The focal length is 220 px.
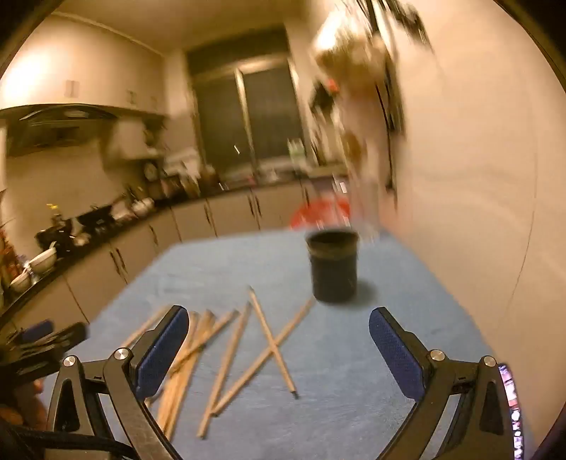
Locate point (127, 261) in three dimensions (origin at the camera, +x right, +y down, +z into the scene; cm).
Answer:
(-92.2, 10.3, 108.5)

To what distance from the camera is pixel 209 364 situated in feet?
0.78

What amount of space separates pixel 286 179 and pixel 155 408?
1.58m

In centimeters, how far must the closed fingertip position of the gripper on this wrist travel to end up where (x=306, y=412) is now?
13.4

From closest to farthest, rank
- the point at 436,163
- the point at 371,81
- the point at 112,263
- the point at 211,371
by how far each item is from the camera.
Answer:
the point at 211,371 → the point at 436,163 → the point at 371,81 → the point at 112,263

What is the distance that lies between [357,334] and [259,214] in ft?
4.71

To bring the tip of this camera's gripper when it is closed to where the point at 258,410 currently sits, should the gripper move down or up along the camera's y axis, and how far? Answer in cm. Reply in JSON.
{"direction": "down", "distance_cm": 13.2}

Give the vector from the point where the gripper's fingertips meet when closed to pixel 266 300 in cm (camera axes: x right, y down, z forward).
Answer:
(-2.1, 5.8, 22.8)

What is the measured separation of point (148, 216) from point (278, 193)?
96.5cm

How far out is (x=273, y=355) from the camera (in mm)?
244

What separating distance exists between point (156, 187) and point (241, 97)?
1232mm

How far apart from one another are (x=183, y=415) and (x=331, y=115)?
5.963ft

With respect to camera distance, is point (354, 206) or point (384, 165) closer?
point (354, 206)

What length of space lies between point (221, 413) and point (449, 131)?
622mm

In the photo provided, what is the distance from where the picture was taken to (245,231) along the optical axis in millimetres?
1689

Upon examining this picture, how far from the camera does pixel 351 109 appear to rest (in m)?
0.64

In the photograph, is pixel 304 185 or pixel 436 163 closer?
pixel 436 163

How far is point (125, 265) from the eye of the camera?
1064mm

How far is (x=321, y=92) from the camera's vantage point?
3.910ft

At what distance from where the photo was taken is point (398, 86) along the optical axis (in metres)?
0.45

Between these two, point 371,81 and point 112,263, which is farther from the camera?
point 112,263

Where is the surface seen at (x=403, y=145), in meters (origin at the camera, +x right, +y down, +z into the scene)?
(0.392, -0.310, 0.553)

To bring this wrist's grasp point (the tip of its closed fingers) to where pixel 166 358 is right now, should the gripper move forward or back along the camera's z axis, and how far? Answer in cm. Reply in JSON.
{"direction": "back", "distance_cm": 5.1}

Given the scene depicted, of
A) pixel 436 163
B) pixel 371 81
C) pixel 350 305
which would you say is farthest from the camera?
pixel 371 81

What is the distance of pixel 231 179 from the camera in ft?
6.91

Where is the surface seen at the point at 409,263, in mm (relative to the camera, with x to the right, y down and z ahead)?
(263, 38, 383)

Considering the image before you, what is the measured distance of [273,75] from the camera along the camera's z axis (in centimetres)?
172.1
